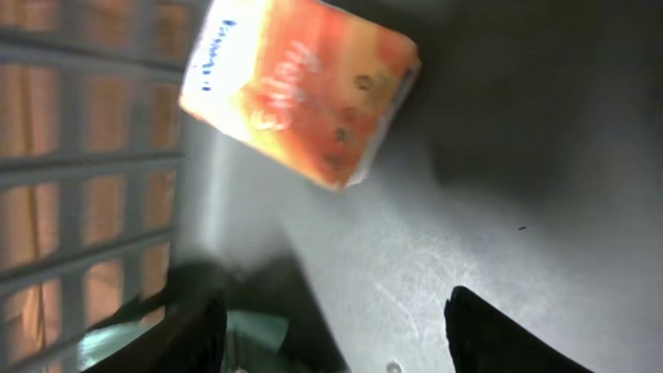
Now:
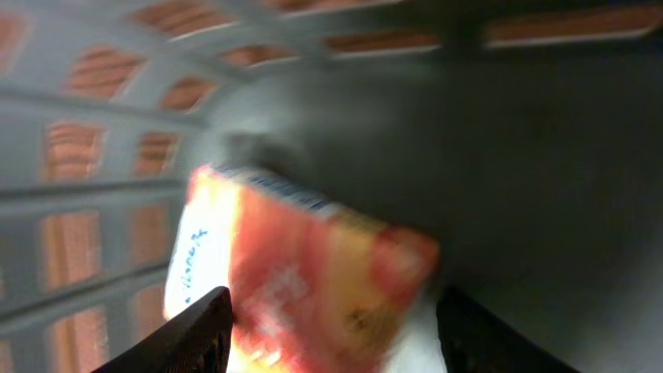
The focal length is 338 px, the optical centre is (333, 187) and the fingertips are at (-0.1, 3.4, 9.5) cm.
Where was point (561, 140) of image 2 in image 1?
out of view
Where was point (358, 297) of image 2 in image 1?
[366, 68]
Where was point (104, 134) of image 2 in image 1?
out of view
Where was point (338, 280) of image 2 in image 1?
[351, 55]
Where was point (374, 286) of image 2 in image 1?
[379, 59]
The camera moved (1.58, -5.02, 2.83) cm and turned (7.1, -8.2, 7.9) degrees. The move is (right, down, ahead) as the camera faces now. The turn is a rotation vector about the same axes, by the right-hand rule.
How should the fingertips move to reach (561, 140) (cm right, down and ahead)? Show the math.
Same point in image 1: out of view, so can't triangulate
Depth ≈ 7.9 cm
Right of the camera = (x - centre x) * depth / focal length = (561 - 333) * 7.9 / 338 = 5.3 cm
Down from the camera = (y - centre y) * depth / focal length = (140 - 187) * 7.9 / 338 = -1.1 cm
From the fingertips = (right, down, depth) - fingertips = (5.3, -1.1, 7.9) - (-0.1, 3.4, 9.5) = (5.4, -4.5, -1.6) cm
Would the fingertips close on that exact spot? no
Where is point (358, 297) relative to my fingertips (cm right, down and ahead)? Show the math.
Same point in image 1: (366, 68)
Lens distortion: small
Without the rotation = (366, 68) rotated by (-7.1, 8.2, -7.9) degrees = (400, 105)
Disparity in y = 105 - 297 = -192 px
Pixels from centre = 105 - 187 = -82 px
Depth = (focal length * move down - pixels from centre * move ahead) / disparity = (338 * (-5.02) - (-82) * 2.83) / (-192) = (-1696.76 - (-232.06)) / (-192) = -1464.7 / (-192) = 7.6 cm
Right of the camera = (x - centre x) * depth / focal length = (358 - 333) * 7.6 / 338 = 0.6 cm
Down from the camera = (y - centre y) * depth / focal length = (297 - 187) * 7.6 / 338 = 2.5 cm
From the fingertips = (right, down, depth) - fingertips = (0.6, 2.5, 7.6) - (-0.1, 3.4, 9.5) = (0.7, -0.9, -1.9) cm
Would the fingertips close on that exact spot? maybe
